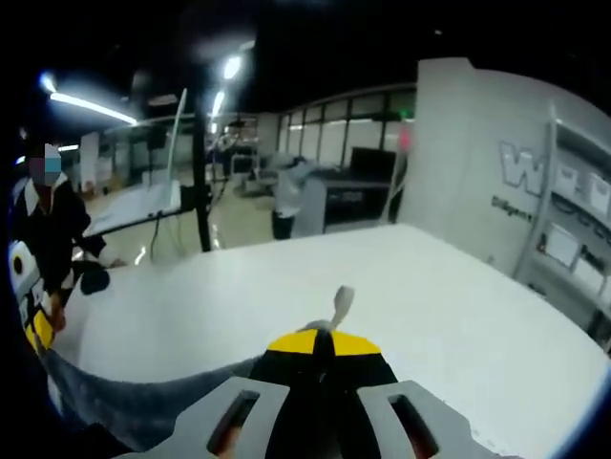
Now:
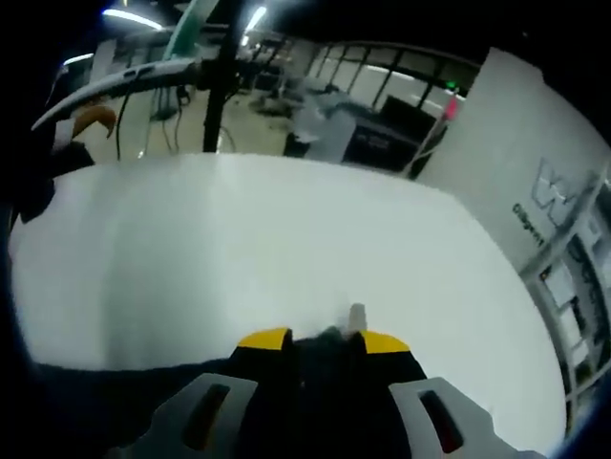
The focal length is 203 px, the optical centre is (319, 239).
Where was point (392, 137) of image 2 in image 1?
[363, 187]
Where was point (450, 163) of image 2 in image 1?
[421, 189]
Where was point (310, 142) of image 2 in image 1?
[293, 215]
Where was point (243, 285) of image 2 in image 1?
[230, 312]
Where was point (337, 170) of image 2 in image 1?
[287, 245]
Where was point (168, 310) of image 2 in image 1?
[198, 324]
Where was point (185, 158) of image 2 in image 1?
[193, 258]
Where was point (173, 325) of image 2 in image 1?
[200, 329]
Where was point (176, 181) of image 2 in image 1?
[191, 272]
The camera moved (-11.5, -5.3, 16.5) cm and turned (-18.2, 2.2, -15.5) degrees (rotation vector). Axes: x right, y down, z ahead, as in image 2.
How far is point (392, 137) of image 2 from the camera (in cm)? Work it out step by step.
In image 1: (363, 187)
Lens distortion: too large to triangulate
Estimated depth ≈ 177.4 cm
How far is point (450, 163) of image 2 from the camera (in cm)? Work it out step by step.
In image 1: (421, 189)
Lens distortion: too large to triangulate
Estimated depth ≈ 180.6 cm
